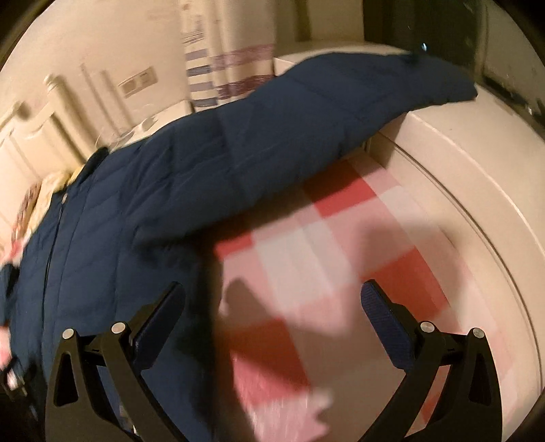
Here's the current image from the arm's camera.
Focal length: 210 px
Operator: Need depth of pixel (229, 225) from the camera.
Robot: 18.2 centimetres
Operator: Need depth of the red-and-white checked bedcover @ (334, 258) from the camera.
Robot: 15.1 centimetres
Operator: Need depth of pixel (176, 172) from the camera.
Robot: 16.6 centimetres
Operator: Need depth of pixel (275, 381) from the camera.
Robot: 10.9 centimetres
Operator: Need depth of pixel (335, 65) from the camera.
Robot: 16.8 centimetres
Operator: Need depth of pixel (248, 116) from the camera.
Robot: 19.6 centimetres
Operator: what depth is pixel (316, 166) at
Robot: 14.7 centimetres
